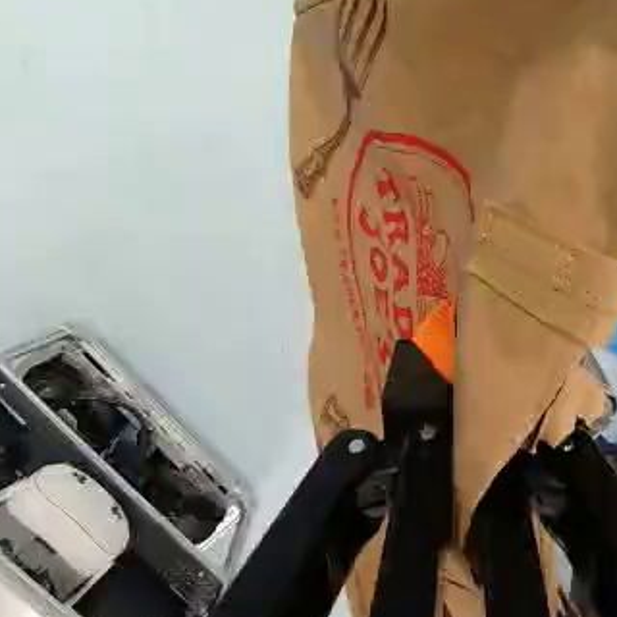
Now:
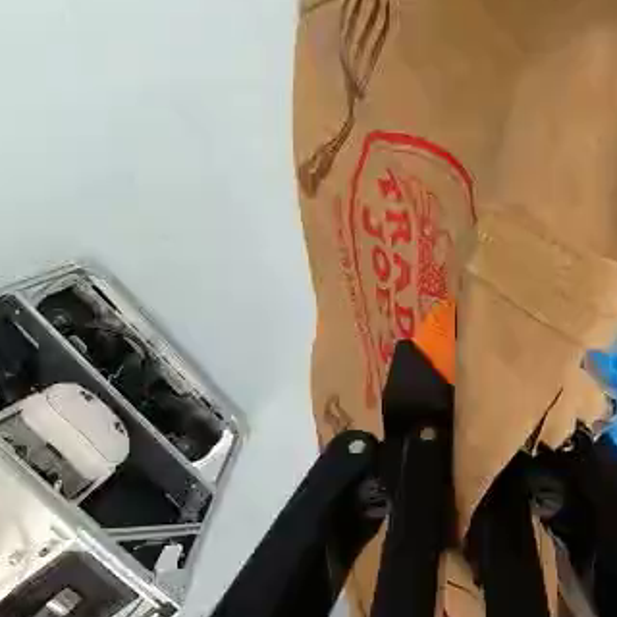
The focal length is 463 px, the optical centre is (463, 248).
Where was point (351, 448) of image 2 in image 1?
on the gripper
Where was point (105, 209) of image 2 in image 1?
[172, 212]
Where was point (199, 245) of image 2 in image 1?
[268, 247]
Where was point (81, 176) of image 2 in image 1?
[148, 178]
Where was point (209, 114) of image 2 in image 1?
[277, 112]
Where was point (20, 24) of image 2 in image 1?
[88, 26]
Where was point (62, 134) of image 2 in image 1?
[129, 136]
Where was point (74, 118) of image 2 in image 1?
[141, 120]
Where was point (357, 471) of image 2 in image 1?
on the gripper
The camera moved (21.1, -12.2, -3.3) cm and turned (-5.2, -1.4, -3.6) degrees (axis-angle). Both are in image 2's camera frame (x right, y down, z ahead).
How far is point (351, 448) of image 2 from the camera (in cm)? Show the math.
Match in image 1: it moves with the camera, so can't triangulate
Depth by eye ≈ 12.2 cm
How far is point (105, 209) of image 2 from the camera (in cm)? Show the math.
Match in image 1: (172, 212)
Lens distortion: small
With the camera's turn undone = (172, 212) rotated by (5.2, 1.4, 3.6) degrees = (188, 152)
Shift in x = 188 - 105 = 83 px
Pixels from centre = 188 - 463 = -275 px
Depth = (focal length · move right - pixels from centre · move ahead) / shift = (463 · 21.1 - (-275) · (-3.3)) / 83 = (9769.3 - 907.5) / 83 = 8861.8 / 83 = 106.8 cm
